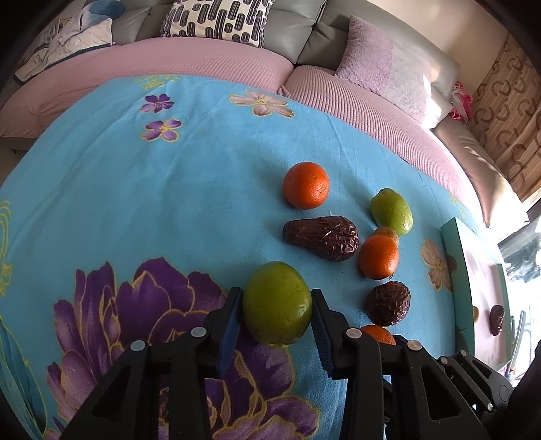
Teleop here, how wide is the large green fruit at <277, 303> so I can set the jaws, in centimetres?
~4 centimetres
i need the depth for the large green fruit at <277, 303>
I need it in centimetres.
~10 centimetres
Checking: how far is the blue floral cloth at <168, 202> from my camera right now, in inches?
~5 inches
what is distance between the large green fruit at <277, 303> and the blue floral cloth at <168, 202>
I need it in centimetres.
~10 centimetres
